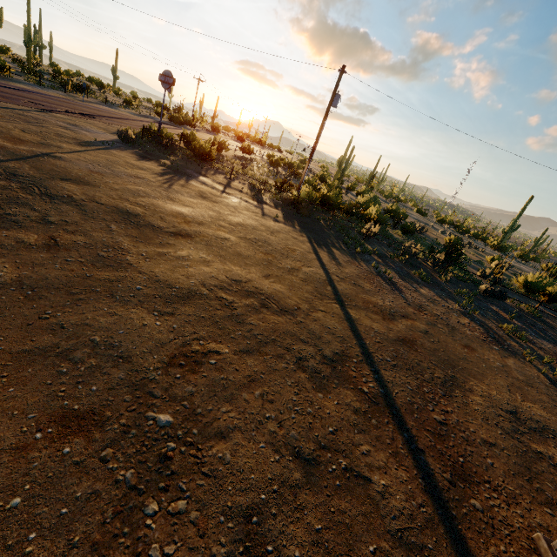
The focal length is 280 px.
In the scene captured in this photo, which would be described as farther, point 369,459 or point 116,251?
point 116,251

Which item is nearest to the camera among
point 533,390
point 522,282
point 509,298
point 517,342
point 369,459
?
point 369,459

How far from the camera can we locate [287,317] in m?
6.59

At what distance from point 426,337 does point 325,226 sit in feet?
33.4

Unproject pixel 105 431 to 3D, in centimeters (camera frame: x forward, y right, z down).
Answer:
(318, -197, 174)

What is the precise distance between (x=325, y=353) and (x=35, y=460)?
4.59 meters

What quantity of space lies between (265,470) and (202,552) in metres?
0.99

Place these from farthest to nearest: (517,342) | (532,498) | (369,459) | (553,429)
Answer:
1. (517,342)
2. (553,429)
3. (532,498)
4. (369,459)

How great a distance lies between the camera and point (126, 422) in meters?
3.33

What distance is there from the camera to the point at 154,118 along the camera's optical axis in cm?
3997

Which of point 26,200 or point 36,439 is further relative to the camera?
point 26,200

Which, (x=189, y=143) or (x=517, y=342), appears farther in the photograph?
(x=189, y=143)

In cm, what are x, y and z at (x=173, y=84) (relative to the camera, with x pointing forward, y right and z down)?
(1938, -730, -1347)

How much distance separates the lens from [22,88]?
842 inches

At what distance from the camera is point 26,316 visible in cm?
416

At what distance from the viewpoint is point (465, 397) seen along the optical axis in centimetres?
631

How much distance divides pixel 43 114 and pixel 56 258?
16.5 metres

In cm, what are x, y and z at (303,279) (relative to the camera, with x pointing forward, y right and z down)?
(882, 79, 4)

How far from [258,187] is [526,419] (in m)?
16.7

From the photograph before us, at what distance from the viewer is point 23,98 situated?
57.3 feet

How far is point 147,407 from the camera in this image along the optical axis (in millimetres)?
3576

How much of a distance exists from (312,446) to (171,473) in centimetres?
185

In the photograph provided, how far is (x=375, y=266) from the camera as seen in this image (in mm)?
13148
